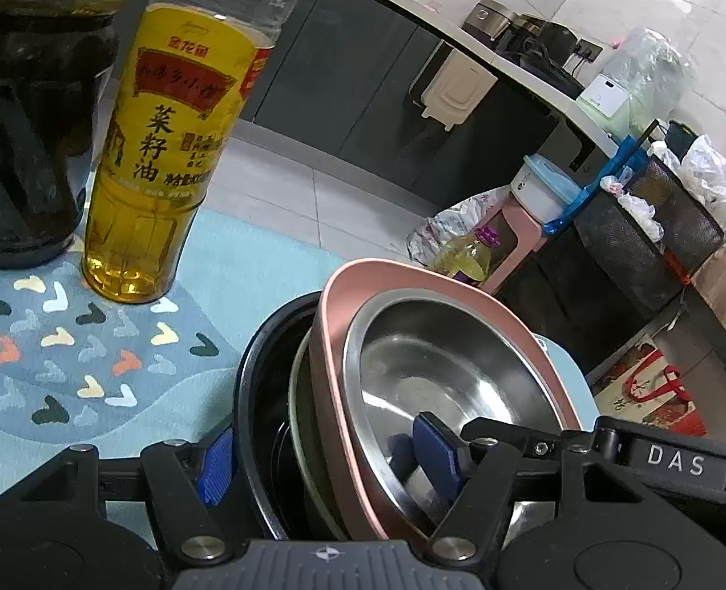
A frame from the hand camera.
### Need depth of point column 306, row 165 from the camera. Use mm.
1593 mm

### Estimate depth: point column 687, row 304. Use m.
0.900 m

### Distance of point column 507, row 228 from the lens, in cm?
122.8 cm

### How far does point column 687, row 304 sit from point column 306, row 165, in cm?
138.1 cm

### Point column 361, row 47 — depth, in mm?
1286 mm

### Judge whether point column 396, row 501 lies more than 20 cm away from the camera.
no

